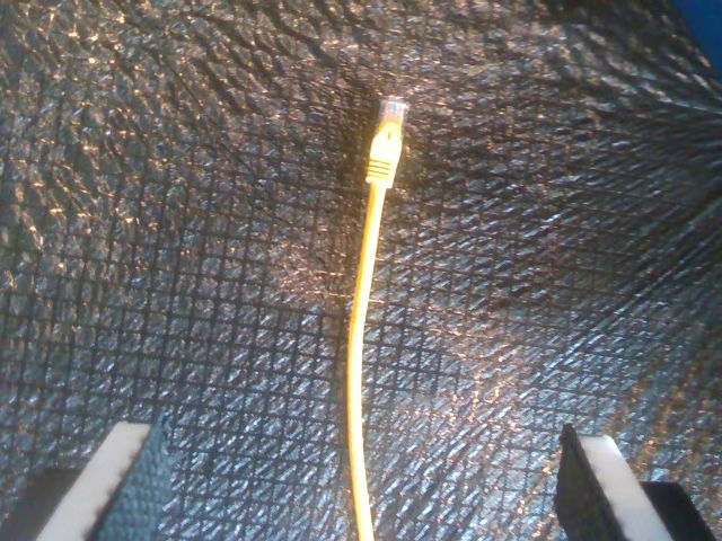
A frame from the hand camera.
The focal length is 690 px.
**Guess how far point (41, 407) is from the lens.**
Approximately 282 mm.

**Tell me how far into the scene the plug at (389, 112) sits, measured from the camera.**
295 mm from the camera.

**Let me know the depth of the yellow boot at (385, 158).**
The depth is 288 mm.

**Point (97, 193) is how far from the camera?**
Estimated at 284 mm.

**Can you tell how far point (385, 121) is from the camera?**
Point (385, 121) sits about 294 mm away.

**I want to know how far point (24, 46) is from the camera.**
Roughly 279 mm from the viewpoint.

